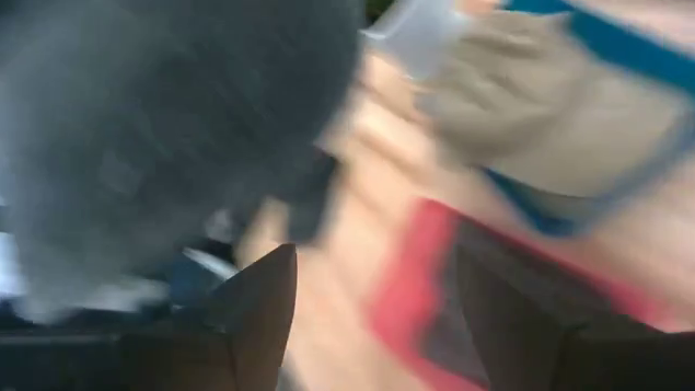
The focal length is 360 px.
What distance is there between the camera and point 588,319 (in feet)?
0.208

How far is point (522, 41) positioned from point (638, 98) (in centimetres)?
11.4

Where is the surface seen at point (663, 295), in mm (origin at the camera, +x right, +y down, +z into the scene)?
(280, 88, 312)

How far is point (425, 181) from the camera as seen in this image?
20.39 inches

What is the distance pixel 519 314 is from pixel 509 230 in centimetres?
37.7

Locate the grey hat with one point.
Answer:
(162, 119)

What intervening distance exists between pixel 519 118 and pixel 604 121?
69 mm

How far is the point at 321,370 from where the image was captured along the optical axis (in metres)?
0.564

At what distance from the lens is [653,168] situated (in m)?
0.302

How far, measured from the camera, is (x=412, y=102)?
57.2 centimetres

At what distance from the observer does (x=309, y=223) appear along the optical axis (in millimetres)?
647

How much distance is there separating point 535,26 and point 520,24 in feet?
0.048

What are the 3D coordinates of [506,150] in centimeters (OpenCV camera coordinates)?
(16.0, -4.5, 35.9)

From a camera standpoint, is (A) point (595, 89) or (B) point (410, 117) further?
(B) point (410, 117)

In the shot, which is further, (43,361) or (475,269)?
(475,269)

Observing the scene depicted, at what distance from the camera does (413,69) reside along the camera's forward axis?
1.767 ft

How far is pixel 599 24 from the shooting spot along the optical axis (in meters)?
0.351

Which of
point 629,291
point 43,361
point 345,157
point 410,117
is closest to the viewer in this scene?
point 43,361
